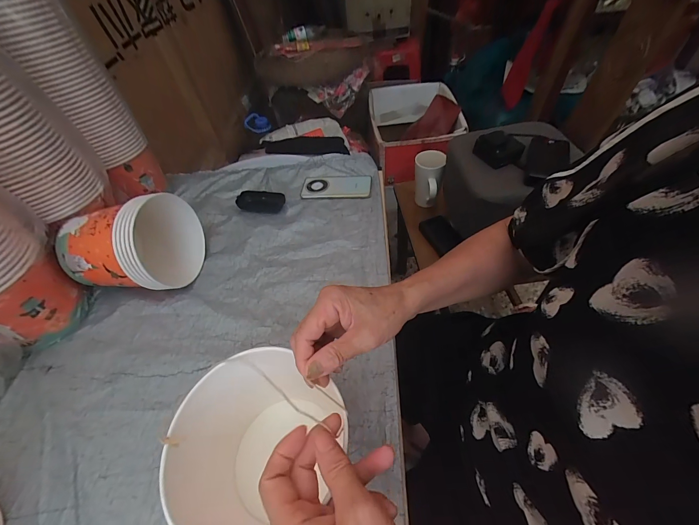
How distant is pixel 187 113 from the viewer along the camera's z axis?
1034 millimetres

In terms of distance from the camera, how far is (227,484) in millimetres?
336

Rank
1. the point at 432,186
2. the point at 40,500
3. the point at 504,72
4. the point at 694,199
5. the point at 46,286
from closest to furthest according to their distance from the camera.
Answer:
the point at 694,199, the point at 40,500, the point at 46,286, the point at 432,186, the point at 504,72

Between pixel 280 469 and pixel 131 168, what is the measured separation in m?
0.674

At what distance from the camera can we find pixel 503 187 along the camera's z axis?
24.10 inches

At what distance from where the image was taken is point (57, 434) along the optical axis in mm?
406

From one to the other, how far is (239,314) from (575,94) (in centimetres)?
179.4

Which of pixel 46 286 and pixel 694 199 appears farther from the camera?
pixel 46 286

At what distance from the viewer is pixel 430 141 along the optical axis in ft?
3.999

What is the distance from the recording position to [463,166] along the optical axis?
78.4cm

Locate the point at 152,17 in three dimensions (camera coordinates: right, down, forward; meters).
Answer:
(-0.551, -0.683, 0.838)

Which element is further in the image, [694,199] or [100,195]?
[100,195]

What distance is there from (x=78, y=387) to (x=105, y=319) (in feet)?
0.378

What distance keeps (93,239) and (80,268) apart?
0.063 m

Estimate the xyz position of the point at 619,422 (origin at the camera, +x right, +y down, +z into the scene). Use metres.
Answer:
(0.182, 0.108, 0.203)

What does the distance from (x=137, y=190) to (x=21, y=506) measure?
0.548 m

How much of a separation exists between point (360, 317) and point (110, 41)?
953 millimetres

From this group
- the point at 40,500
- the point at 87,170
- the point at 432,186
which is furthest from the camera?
the point at 432,186

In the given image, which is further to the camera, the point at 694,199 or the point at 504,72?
the point at 504,72

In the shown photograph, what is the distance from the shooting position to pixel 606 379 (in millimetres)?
214

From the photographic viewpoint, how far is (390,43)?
194.0 centimetres

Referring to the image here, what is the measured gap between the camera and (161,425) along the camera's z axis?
15.98 inches

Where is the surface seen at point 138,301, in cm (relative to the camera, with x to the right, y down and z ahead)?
(-37.6, 6.9, 53.5)
